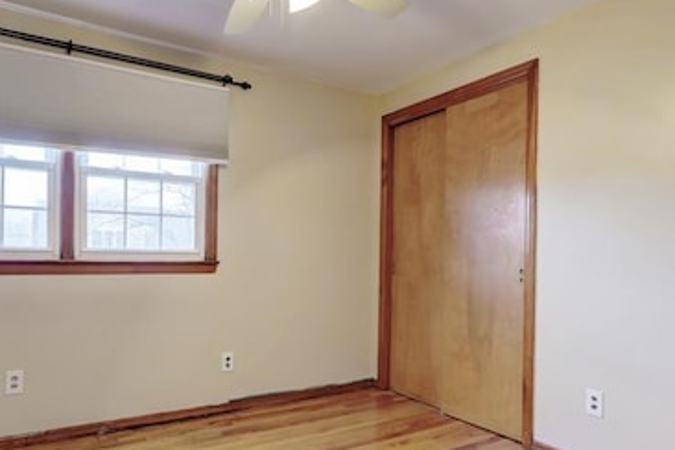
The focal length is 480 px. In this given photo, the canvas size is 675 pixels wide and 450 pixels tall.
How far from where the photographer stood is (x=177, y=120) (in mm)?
2988

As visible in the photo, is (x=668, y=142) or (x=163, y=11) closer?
(x=668, y=142)

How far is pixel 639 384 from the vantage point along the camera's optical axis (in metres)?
2.20

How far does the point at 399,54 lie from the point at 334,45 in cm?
44

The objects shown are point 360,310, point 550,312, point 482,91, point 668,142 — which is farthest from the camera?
point 360,310

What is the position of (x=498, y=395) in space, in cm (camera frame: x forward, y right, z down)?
(284, 96, 102)

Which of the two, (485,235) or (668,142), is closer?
(668,142)

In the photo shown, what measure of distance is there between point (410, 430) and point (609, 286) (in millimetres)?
1377

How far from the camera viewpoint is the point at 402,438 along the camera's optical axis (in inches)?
107

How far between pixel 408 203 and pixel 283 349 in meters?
1.43

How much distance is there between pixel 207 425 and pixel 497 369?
1789 millimetres

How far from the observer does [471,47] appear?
306 centimetres

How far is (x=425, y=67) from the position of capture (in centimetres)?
340

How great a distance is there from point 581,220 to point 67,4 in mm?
2851

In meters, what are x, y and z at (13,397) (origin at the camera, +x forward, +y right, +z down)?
(2.47, -1.74, 0.93)

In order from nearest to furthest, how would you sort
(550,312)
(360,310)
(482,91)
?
(550,312), (482,91), (360,310)

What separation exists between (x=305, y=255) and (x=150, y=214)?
112 cm

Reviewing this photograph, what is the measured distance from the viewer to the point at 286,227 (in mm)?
3471

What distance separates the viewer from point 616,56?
2411mm

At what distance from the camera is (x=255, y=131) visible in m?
3.35

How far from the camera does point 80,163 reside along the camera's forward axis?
9.05ft

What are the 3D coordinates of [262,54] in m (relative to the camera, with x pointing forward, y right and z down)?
(3.16, -0.48, -1.07)
